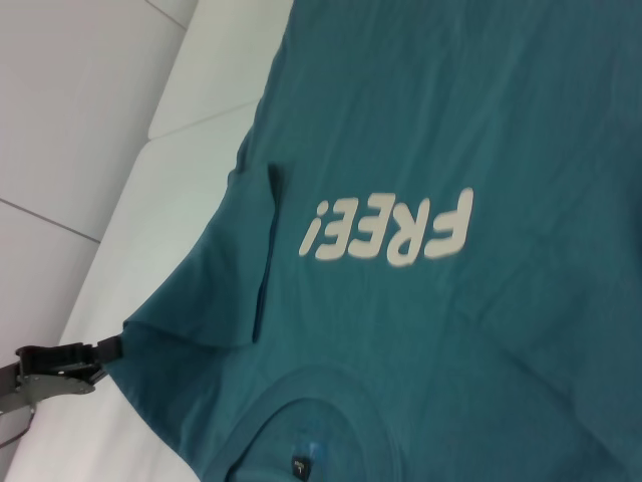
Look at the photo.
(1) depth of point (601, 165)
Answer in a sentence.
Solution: Point (601, 165) appears at a camera distance of 34.0 centimetres.
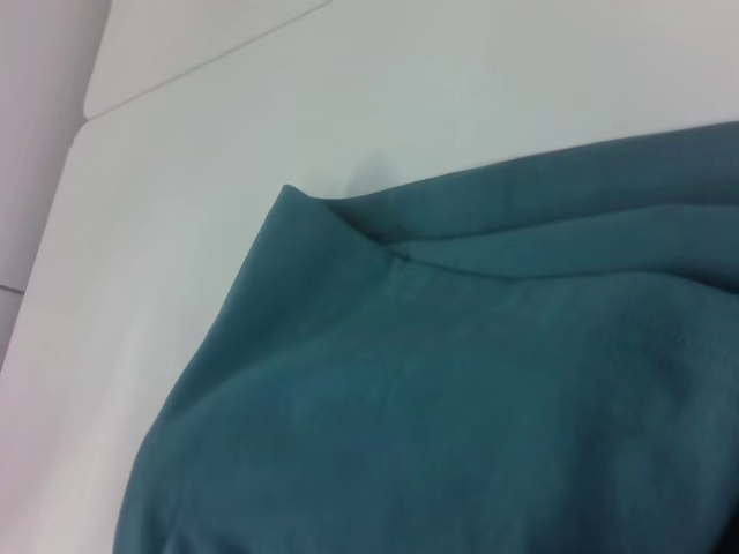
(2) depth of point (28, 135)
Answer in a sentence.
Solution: Point (28, 135) appears at a camera distance of 68.4 centimetres.
